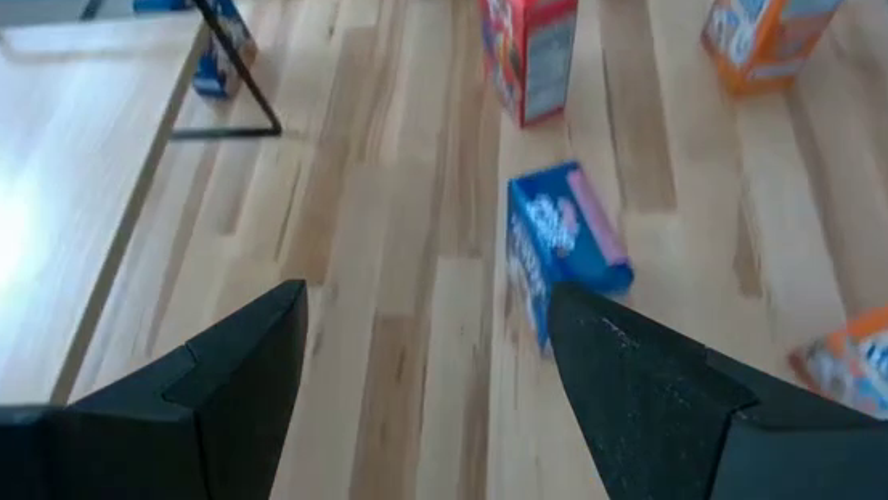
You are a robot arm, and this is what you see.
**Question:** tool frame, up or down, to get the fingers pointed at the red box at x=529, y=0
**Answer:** up

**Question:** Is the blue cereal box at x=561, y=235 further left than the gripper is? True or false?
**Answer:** false

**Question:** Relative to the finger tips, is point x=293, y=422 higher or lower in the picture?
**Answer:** lower

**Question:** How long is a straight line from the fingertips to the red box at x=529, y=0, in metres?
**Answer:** about 0.298 metres

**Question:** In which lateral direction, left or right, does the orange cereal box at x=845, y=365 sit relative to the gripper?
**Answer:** right

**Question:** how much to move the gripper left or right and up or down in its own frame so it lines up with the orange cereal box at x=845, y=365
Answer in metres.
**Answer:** 0.236 metres right, 0.115 metres down

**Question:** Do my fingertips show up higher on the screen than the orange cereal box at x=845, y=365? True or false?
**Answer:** true

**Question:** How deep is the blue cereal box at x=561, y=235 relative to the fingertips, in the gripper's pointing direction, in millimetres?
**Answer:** about 146 millimetres

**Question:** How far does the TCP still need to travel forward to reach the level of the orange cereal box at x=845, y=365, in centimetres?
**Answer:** about 13.7 centimetres

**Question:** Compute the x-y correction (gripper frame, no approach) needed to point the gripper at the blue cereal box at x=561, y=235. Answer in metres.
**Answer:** 0.077 metres right, 0.044 metres down

